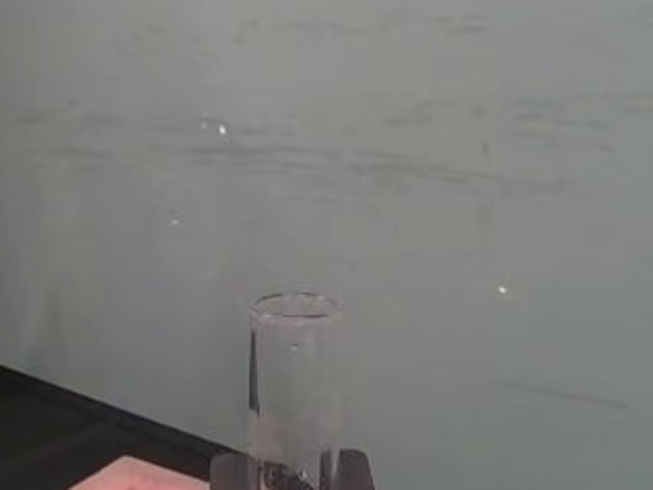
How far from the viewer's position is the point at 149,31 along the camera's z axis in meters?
0.924

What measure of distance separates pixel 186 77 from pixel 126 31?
10.8cm

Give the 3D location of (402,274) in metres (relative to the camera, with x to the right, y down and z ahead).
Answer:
(0.073, 0.028, 0.810)

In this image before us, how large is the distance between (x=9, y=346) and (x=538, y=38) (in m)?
0.922

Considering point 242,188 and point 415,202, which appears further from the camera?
point 242,188

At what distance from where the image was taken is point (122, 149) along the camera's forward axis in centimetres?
99.2

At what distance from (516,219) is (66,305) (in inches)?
26.35

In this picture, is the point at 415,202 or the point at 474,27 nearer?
the point at 474,27

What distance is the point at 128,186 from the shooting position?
999 mm

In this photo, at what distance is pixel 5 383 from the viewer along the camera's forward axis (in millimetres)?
703

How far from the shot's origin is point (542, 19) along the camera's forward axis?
2.232 ft

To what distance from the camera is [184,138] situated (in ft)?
3.050

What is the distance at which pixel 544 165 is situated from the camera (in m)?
0.709

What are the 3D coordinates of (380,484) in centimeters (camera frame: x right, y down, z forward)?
(5.4, 25.3, 88.5)

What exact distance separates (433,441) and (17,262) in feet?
2.218

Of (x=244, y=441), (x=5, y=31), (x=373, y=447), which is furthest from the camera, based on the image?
(x=5, y=31)

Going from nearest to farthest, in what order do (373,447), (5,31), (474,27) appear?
(474,27) < (373,447) < (5,31)

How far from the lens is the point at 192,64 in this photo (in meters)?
0.899

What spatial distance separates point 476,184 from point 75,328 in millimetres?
641

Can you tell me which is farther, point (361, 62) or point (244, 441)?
point (244, 441)

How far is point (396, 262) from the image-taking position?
811 mm

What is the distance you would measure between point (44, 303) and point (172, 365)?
0.834 feet

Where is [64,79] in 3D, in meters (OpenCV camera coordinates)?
(-0.342, -0.217, 1.022)
